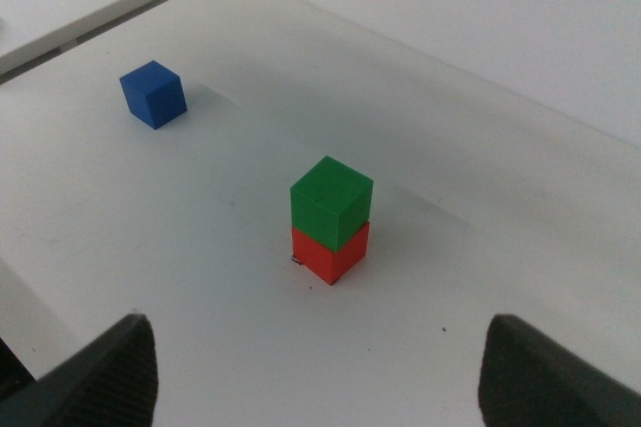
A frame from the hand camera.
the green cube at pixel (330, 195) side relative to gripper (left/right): right
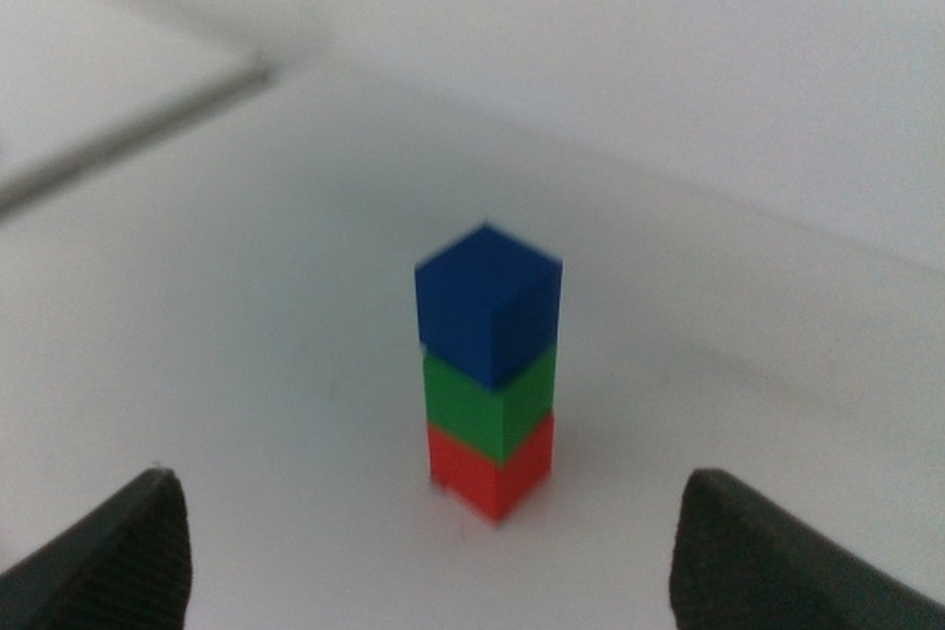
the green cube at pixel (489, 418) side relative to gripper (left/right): right
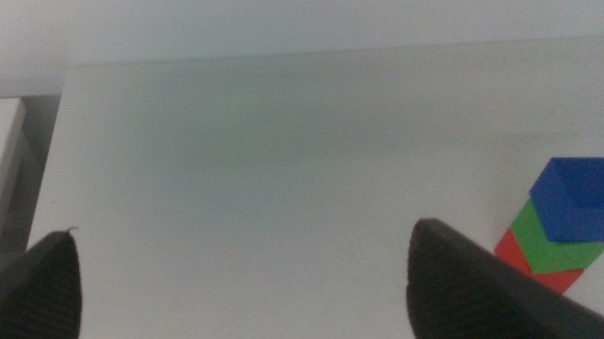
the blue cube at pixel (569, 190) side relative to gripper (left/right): right
